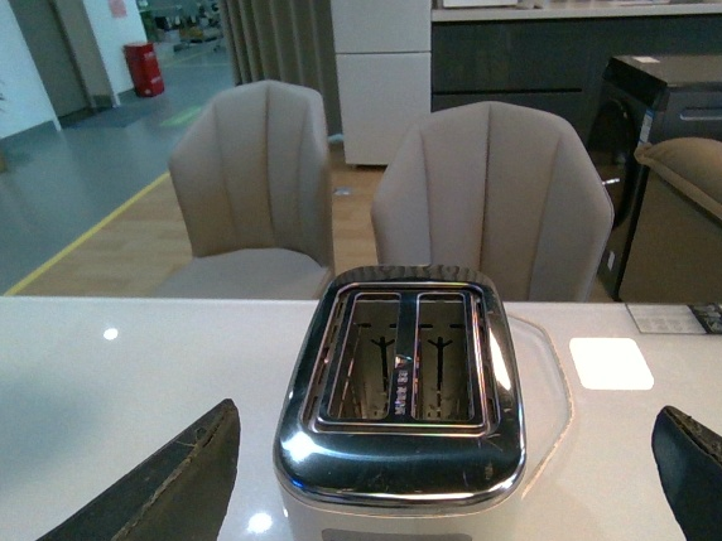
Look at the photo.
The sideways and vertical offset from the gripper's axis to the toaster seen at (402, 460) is 10 mm to the left and 144 mm down.
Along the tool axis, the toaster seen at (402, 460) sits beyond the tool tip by 124 mm.
